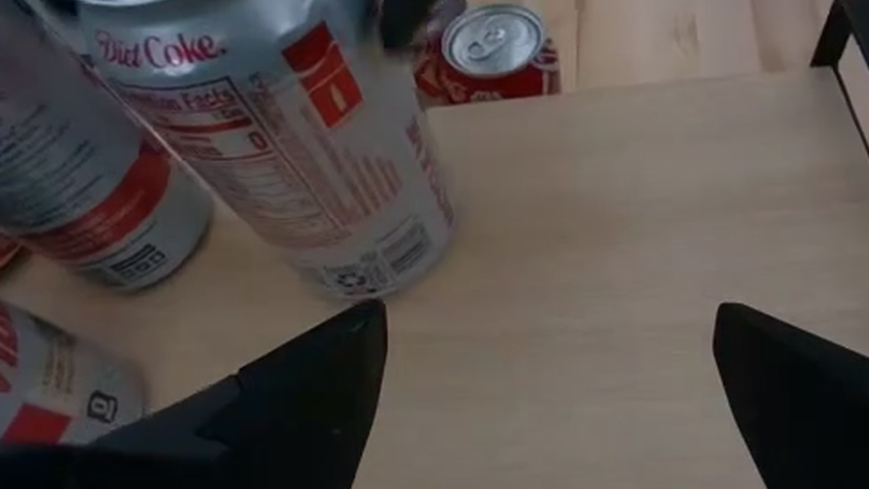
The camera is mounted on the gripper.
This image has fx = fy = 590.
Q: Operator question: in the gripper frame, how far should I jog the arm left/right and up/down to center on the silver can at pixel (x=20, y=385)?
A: left 13.4 cm, down 3.2 cm
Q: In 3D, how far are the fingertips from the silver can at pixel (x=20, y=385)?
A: 14.0 cm
